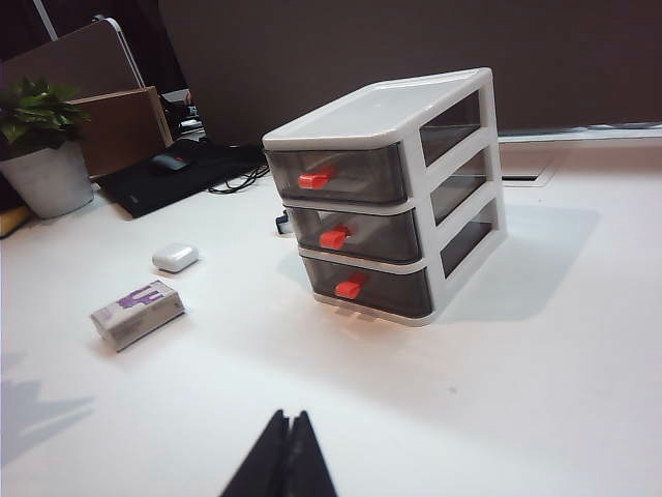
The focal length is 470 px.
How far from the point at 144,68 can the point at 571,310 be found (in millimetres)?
1427

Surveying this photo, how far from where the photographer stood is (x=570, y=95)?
60.2 centimetres

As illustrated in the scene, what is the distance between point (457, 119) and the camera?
398 mm

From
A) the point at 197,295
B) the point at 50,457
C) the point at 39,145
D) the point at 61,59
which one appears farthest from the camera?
the point at 61,59

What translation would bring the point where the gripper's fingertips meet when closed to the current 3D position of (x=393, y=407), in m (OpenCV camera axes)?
(0.046, 0.068, 0.214)

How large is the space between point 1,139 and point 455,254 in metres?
0.863

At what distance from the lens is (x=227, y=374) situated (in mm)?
383

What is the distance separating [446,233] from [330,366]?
13.8 centimetres

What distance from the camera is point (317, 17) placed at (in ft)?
2.483

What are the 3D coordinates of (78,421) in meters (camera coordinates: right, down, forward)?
(-0.206, 0.139, 0.377)

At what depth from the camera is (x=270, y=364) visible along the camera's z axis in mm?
380

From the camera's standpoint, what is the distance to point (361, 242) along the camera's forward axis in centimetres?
37.3

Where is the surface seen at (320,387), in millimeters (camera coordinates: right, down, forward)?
(-12, 103, 343)

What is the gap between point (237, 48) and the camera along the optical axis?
2.934ft

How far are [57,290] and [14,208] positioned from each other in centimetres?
51.1

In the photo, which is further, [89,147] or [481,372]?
[89,147]

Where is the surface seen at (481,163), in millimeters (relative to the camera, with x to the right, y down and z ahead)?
(128, -74, 417)

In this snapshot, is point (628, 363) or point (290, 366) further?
point (290, 366)

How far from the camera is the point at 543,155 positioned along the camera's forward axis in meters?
0.622

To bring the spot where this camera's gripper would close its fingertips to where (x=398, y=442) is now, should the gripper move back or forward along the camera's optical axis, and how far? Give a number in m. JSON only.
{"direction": "forward", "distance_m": 0.190}

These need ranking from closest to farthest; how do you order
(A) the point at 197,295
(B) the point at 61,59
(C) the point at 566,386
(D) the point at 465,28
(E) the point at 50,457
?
(C) the point at 566,386, (E) the point at 50,457, (A) the point at 197,295, (D) the point at 465,28, (B) the point at 61,59

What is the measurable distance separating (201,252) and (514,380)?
0.439 meters

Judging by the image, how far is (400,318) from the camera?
38.2 cm

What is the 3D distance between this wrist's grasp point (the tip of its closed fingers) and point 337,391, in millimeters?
249

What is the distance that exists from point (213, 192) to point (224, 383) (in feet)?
1.771

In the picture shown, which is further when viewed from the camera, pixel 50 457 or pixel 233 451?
pixel 50 457

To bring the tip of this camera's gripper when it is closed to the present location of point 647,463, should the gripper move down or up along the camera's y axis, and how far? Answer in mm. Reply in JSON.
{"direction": "down", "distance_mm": 72}
